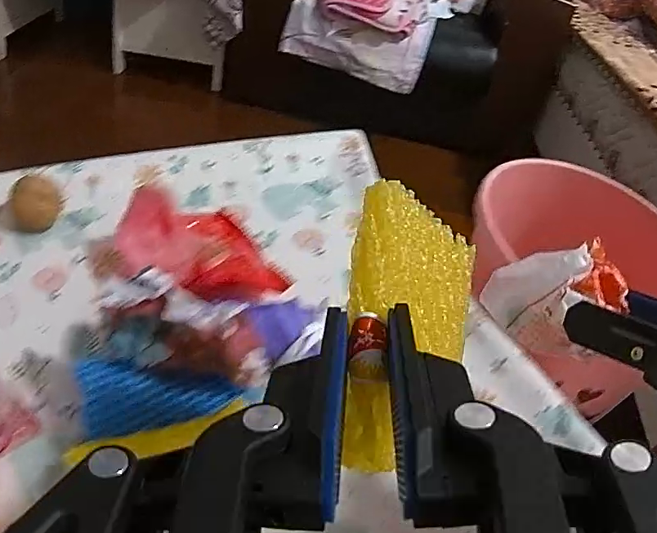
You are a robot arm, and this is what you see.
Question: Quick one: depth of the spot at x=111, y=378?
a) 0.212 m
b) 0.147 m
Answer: a

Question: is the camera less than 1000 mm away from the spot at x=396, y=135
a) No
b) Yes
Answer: a

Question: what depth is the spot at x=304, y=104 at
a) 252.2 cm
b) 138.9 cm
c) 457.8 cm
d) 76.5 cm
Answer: b

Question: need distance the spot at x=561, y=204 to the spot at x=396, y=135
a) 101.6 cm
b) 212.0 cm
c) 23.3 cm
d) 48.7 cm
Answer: a

